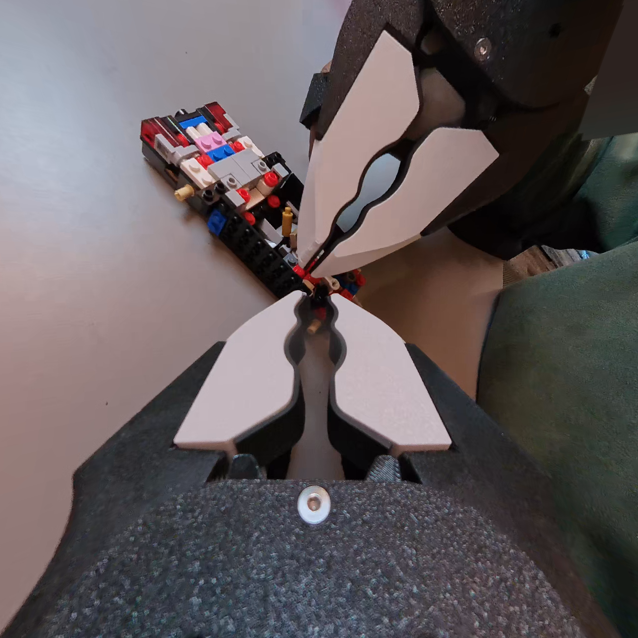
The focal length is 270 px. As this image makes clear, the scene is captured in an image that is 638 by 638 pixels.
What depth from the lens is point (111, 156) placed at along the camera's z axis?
133 mm

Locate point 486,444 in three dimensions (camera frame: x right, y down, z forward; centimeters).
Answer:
(3.9, 2.9, 6.4)

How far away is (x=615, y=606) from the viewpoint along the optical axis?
14.4cm

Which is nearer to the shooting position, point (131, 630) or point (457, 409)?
point (131, 630)

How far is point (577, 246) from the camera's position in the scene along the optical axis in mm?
337

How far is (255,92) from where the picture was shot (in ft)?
0.66

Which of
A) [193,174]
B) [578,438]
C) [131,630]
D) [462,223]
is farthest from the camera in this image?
[462,223]

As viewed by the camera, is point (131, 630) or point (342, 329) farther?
point (342, 329)

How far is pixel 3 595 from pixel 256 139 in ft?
0.78

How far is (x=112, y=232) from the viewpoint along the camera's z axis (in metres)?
0.12

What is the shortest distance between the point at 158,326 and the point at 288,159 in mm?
152

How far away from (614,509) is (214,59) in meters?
0.38

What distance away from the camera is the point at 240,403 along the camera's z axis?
0.07 metres

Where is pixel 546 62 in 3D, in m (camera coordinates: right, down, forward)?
(0.079, -0.089, 0.094)

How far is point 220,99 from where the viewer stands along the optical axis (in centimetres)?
18.0

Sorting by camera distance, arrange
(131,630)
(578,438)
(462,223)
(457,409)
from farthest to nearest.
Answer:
(462,223)
(578,438)
(457,409)
(131,630)

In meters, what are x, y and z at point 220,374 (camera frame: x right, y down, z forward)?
(-0.029, 0.016, 0.081)

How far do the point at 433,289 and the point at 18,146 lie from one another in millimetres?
279

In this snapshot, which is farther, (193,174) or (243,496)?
(193,174)

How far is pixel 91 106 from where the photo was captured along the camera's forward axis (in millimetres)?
134

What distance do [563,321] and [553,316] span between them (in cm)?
1.1

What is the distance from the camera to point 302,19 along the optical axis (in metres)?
0.26

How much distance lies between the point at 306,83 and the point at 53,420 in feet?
0.96
